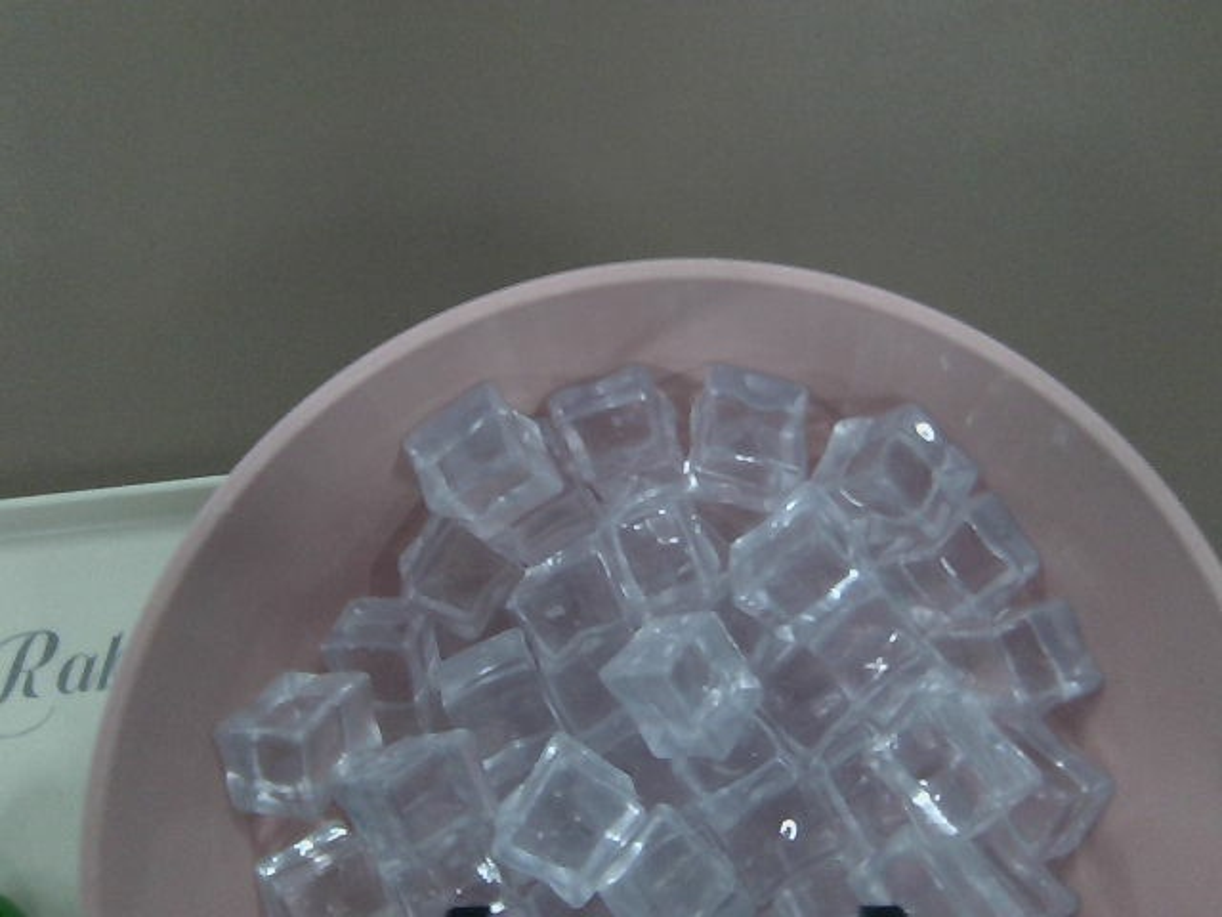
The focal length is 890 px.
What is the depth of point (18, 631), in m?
0.240
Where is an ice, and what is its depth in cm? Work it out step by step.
Position in the image: (678, 677)
Edge pixels: (643, 626), (730, 748)
Apparent span = √((730 − 643)² + (748 − 626)²) = 150 px
Actual span ≈ 3.0 cm
Distance = focal length × actual span / apparent span = 890 × 3.0 / 150 = 17.8 cm
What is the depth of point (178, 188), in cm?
25.2
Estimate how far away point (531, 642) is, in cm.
19.3
